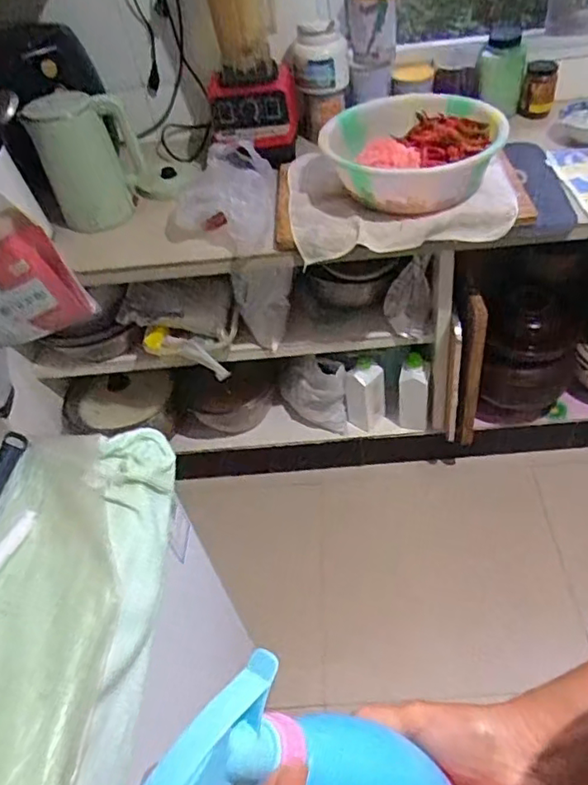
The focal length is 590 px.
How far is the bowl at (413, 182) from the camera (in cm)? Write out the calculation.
Edges: (318, 143), (507, 143)
Actual span ≈ 37.8 cm
Apparent span = 507 - 318 = 189 px
Depth = focal length × actual span / apparent span = 590 × 37.8 / 189 = 118.0 cm
